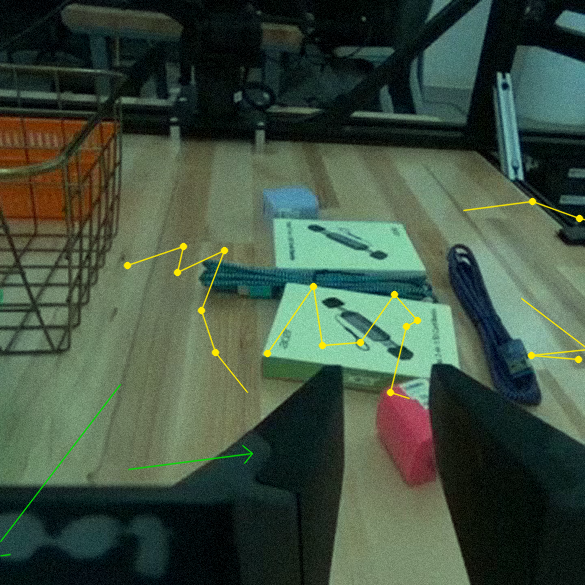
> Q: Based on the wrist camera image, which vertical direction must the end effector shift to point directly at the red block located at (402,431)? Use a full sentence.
To point right at the red block located at (402,431), the image-frame shift for the gripper is down.
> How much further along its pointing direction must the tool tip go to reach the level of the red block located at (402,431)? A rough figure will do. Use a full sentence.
For the fingertips to be even with the red block located at (402,431), the arm must advance 12 cm.
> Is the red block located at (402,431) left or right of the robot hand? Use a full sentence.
With respect to the fingers, the red block located at (402,431) is located on the right.
